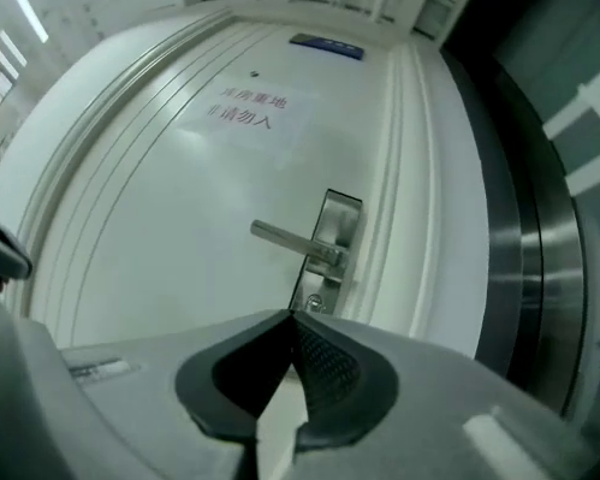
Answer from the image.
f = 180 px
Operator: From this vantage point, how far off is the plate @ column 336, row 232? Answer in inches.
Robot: About 12.1 in.
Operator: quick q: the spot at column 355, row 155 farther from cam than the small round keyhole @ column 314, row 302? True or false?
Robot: true
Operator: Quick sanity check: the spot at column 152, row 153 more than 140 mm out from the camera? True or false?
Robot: true
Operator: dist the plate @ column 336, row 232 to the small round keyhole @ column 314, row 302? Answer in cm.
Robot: Approximately 12.0 cm.
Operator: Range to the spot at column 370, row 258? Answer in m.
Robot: The depth is 0.286 m.
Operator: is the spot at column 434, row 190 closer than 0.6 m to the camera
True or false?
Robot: true
